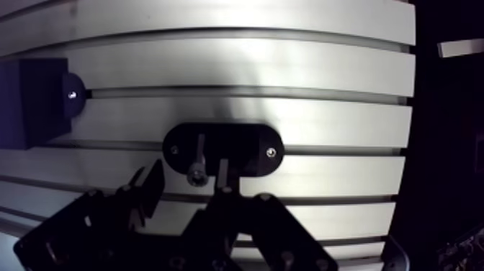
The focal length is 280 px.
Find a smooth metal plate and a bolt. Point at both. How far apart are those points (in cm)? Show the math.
Smooth metal plate: at (263, 62), depth: about 22.2 cm
Bolt: at (271, 153), depth: about 22.9 cm
Gap across the image: about 7.5 cm
Depth gap = 22.9 - 22.2 = 0.7 cm
Total distance = sqrt(gap across the image^2 + depth gap^2) = sqrt(7.5^2 + 0.7^2) = 7.5 cm
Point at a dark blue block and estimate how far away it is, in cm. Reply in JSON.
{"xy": [34, 122], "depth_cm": 18.3}
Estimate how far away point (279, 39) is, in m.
0.217
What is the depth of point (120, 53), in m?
0.222
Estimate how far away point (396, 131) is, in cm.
23.1
